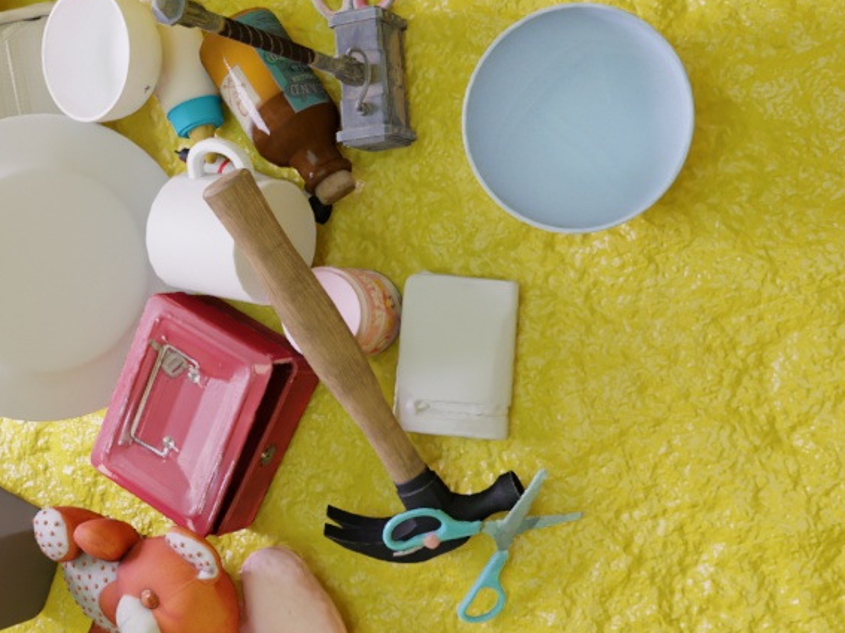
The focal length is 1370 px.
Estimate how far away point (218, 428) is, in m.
0.993
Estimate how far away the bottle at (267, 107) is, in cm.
102.3
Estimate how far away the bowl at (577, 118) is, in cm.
90.9
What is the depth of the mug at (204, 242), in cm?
101.1
